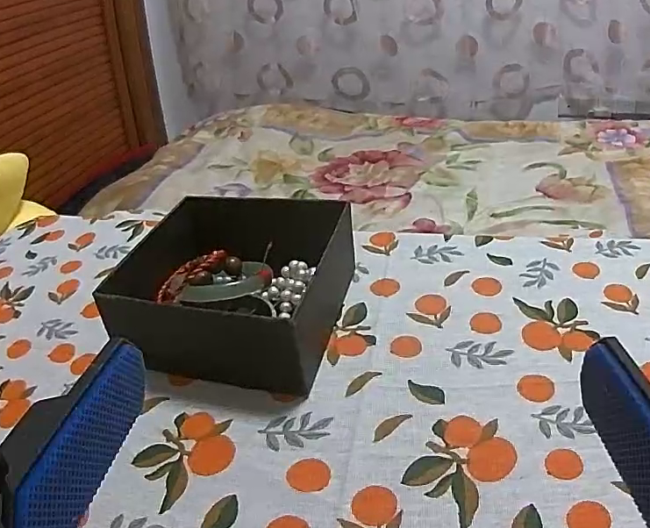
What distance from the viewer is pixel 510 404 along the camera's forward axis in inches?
10.64

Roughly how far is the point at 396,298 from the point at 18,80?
1013 mm

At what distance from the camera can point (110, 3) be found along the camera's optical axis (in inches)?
47.28

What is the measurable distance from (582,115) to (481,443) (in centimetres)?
206.2

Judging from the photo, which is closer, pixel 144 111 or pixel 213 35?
pixel 144 111

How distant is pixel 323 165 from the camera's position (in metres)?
1.288

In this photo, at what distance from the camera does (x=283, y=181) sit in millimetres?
1201

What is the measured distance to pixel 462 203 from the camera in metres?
1.051

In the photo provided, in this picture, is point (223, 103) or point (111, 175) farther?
point (223, 103)

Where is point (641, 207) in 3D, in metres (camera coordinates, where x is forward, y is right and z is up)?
(0.921, 0.615, 0.096)

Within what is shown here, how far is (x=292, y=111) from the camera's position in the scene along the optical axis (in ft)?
4.899

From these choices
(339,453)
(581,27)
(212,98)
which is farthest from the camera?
(212,98)

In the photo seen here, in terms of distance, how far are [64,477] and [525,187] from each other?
1122 mm

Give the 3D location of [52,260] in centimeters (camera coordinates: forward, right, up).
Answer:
(45.3, -25.0, -0.3)

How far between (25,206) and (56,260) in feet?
1.125

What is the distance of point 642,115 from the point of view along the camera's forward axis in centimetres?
182.4

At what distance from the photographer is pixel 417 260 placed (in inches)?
15.59

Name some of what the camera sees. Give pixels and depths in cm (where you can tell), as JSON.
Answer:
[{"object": "box", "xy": [225, 331], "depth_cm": 27.9}, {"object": "pearls", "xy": [292, 288]}]
